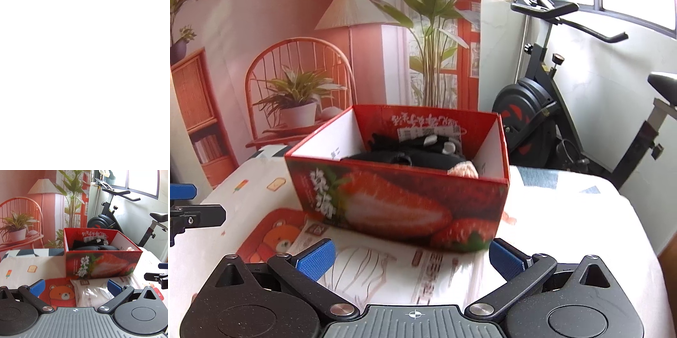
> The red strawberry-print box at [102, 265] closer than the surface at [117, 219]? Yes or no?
Yes.
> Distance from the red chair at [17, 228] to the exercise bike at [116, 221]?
~1.012 m.
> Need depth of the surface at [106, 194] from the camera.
~1.248 m.
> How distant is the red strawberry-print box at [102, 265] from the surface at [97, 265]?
~0.018 m.
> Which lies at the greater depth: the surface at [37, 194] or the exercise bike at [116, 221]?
The exercise bike at [116, 221].
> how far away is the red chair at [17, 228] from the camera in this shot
~0.565 m.
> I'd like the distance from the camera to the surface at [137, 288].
~0.328 m.
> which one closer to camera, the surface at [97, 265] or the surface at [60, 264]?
The surface at [97, 265].
